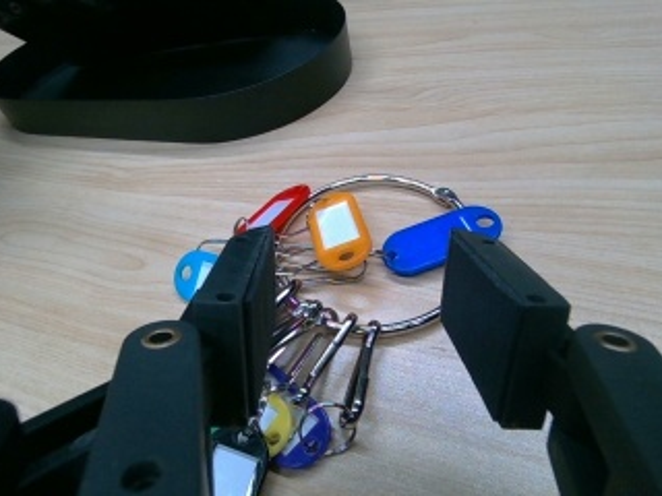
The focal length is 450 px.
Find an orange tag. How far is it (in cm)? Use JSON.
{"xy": [338, 228], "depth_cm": 17.9}
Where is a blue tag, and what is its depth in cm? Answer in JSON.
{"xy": [416, 244], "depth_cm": 17.6}
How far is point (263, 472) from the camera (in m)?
0.13
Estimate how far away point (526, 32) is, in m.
0.30
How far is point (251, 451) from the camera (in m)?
0.13
